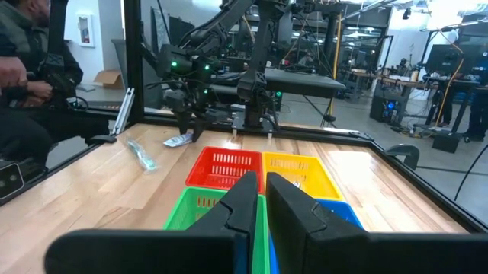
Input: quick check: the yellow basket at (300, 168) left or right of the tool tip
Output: Right.
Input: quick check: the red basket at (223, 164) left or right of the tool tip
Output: Left.
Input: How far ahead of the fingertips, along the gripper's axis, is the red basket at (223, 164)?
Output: 345 millimeters.
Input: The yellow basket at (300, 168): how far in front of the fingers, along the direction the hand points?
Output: 341 millimeters.
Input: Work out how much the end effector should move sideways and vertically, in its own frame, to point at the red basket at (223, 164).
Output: Left: 50 millimeters; down: 162 millimeters.
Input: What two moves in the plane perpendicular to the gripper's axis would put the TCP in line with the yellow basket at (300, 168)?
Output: Right: 104 millimeters; down: 170 millimeters.
